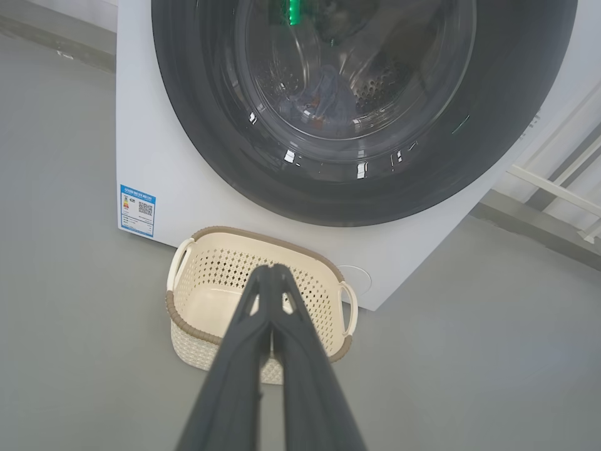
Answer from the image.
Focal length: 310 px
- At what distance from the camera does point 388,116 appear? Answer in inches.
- approx. 17.2 in
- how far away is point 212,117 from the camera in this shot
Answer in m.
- approx. 0.396 m
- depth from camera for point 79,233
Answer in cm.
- approx. 54.7 cm
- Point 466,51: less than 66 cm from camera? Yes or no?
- yes
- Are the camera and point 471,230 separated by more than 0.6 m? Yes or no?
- yes
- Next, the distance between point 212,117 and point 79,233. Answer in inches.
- approx. 14.8 in
